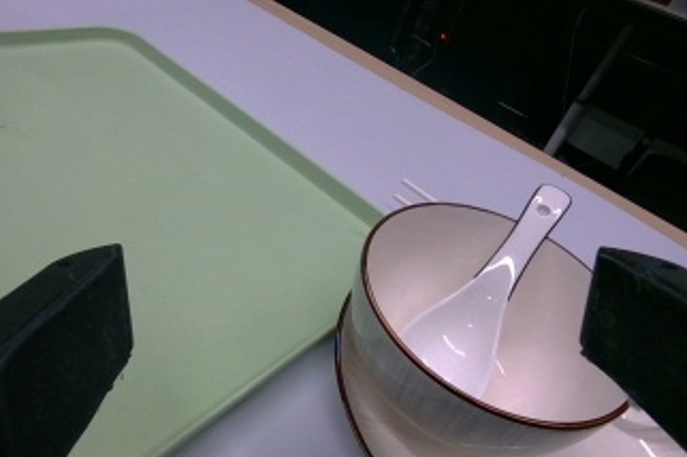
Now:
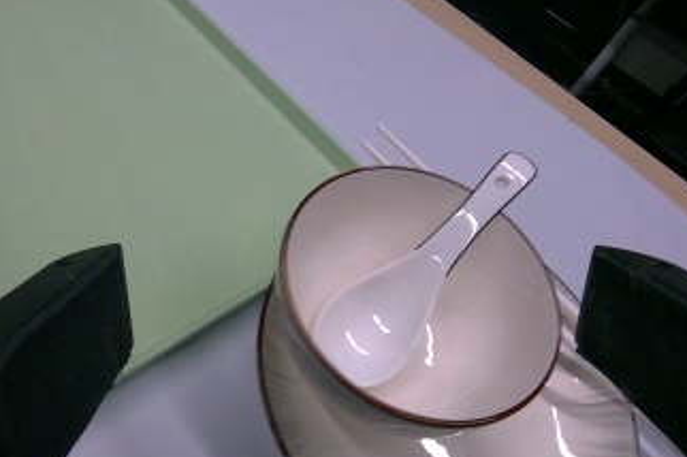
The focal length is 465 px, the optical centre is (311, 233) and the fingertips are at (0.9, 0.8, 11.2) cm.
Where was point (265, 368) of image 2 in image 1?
[350, 405]
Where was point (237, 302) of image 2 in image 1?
[298, 350]
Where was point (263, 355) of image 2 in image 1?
[346, 392]
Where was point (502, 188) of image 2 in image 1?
[544, 215]
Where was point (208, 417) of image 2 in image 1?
out of view
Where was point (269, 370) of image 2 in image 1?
[353, 408]
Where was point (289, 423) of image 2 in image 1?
out of view
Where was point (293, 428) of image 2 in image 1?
out of view
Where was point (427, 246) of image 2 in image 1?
[485, 274]
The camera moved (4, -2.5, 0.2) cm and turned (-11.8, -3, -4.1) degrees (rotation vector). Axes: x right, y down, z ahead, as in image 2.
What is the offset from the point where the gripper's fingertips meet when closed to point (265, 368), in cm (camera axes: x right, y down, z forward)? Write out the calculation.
In image 1: (350, 405)
Lens distortion: small
With the camera's turn undone = (350, 405) rotated by (11.8, 3, 4.1) degrees = (363, 306)
Parallax in x = 363 - 265 = 98 px
Pixels from centre = 363 - 311 = 52 px
Depth = (focal length * move right - pixels from centre * move ahead) / parallax = (465 * 4 - 52 * 0.2) / 98 = (1860 - 10.4) / 98 = 1849.6 / 98 = 18.9 cm
Right of the camera = (x - centre x) * depth / focal length = (265 - 311) * 18.9 / 465 = -1.9 cm
Down from the camera = (y - centre y) * depth / focal length = (368 - 233) * 18.9 / 465 = 5.5 cm
From the fingertips = (right, down, depth) - fingertips = (-1.9, 5.5, 18.9) - (0.9, 0.8, 11.2) = (-2.8, 4.7, 7.7) cm
Between the fingers? no
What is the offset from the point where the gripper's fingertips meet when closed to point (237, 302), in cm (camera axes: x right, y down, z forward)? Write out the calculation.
In image 1: (298, 350)
Lens distortion: small
With the camera's turn undone = (298, 350) rotated by (11.8, 3, 4.1) degrees = (318, 252)
Parallax in x = 318 - 237 = 81 px
Pixels from centre = 318 - 311 = 7 px
Depth = (focal length * move right - pixels from centre * move ahead) / parallax = (465 * 4 - 7 * 0.2) / 81 = (1860 - 1.4) / 81 = 1858.6 / 81 = 22.9 cm
Right of the camera = (x - centre x) * depth / focal length = (237 - 311) * 22.9 / 465 = -3.6 cm
Down from the camera = (y - centre y) * depth / focal length = (302 - 233) * 22.9 / 465 = 3.4 cm
From the fingertips = (right, down, depth) - fingertips = (-3.6, 3.4, 22.9) - (0.9, 0.8, 11.2) = (-4.5, 2.6, 11.7) cm
Between the fingers? no
